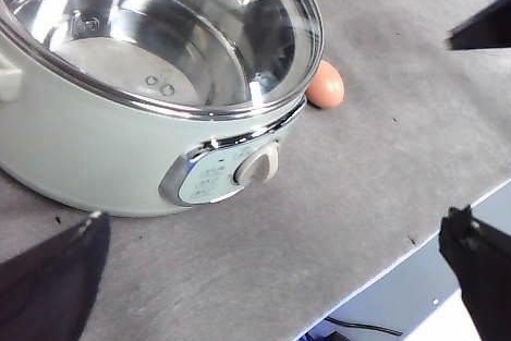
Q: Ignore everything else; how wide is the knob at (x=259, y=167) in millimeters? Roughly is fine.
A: approx. 34 millimetres
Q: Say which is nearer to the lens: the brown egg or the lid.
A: the lid
